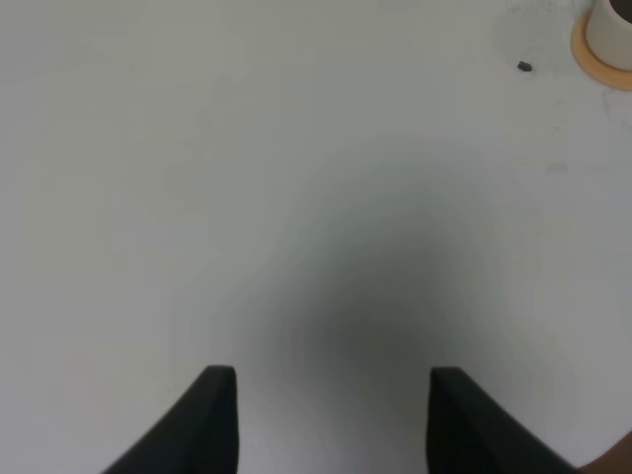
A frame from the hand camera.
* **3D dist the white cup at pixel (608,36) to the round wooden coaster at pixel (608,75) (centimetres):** 2.4
